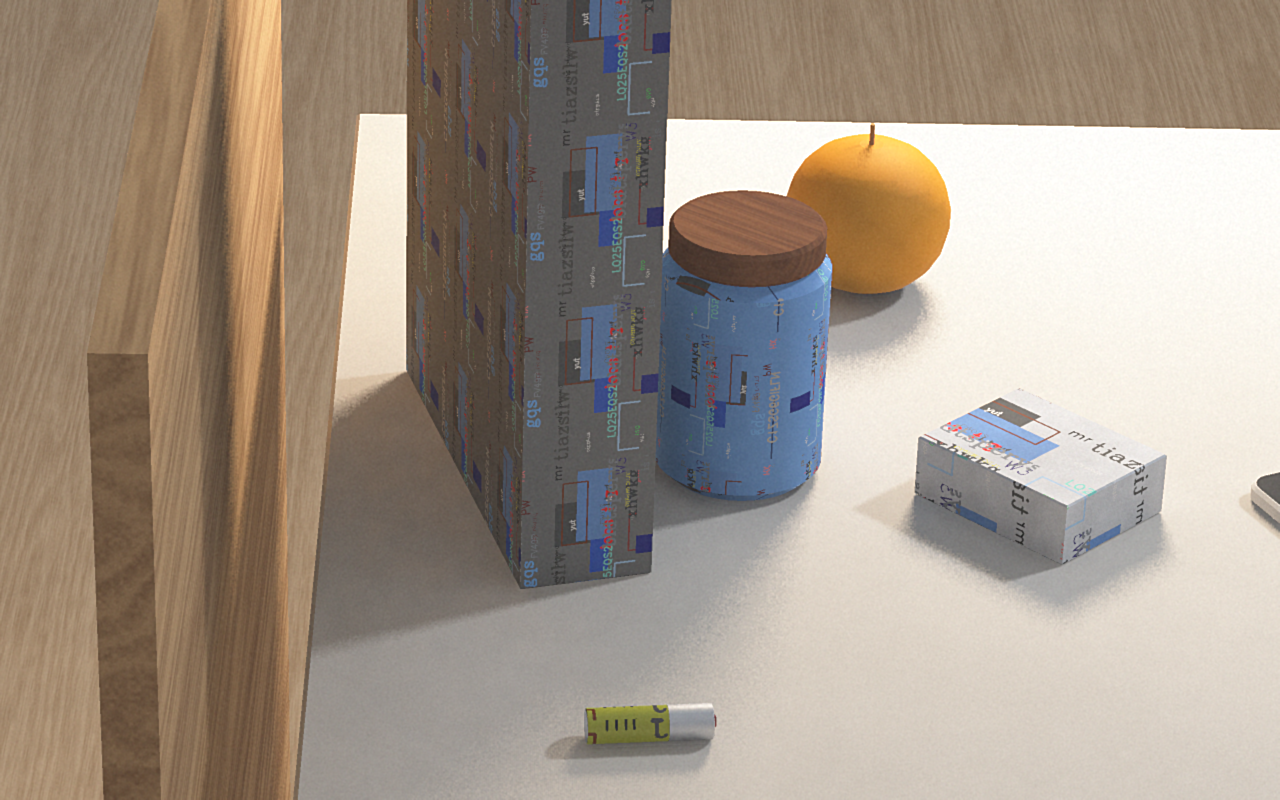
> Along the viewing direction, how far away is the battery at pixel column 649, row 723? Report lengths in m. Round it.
1.6
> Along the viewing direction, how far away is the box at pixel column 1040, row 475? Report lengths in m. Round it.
1.8
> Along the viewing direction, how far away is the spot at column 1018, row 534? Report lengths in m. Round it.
1.8
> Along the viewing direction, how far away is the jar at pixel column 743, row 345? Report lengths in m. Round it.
1.8
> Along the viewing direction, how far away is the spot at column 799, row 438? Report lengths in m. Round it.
1.8
